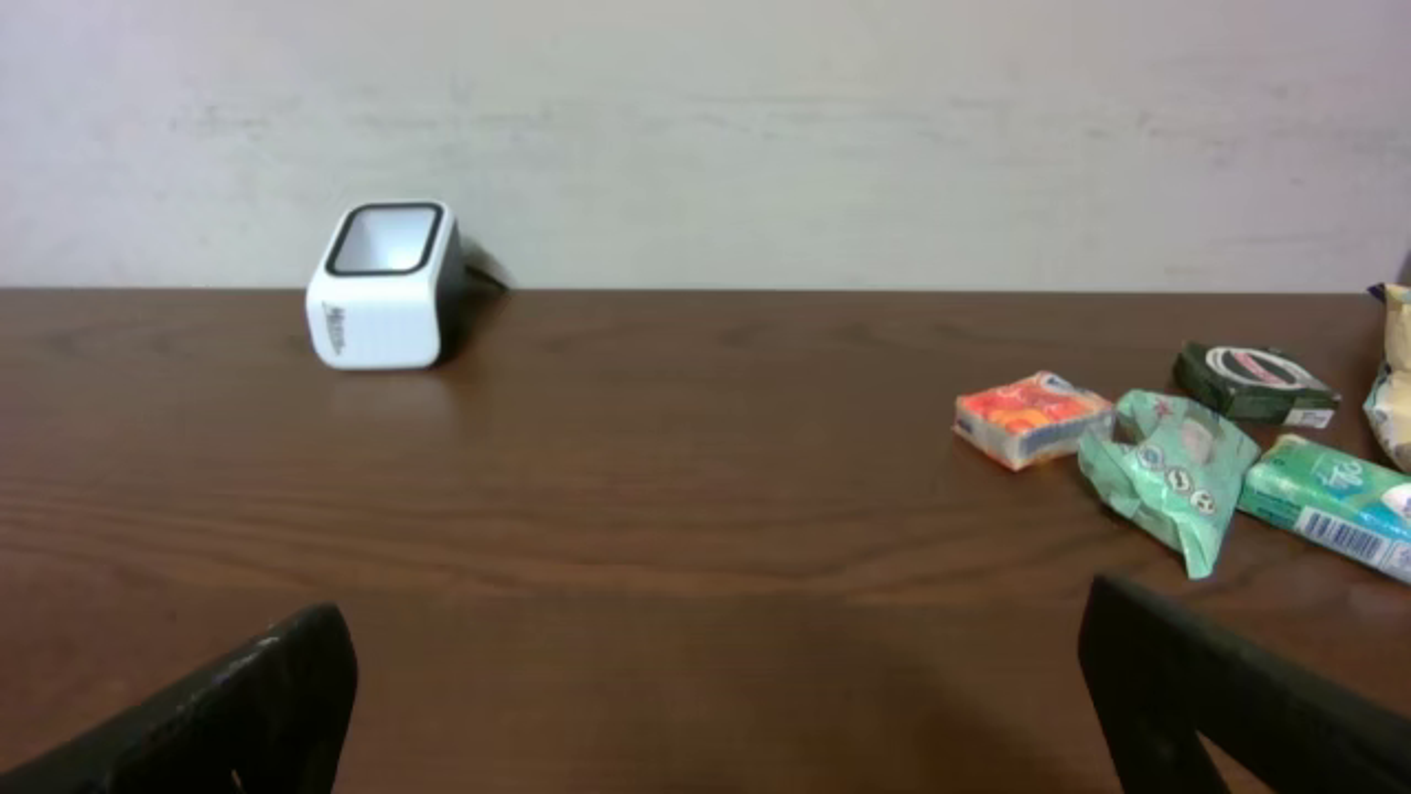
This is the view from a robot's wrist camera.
Q1. how long is the snack bag at pixel [1021, 420]
A1. 3.1 inches.

Q2. Checking: how far is the snack bag at pixel [1021, 420] from my camera right now?
A2. 15.4 inches.

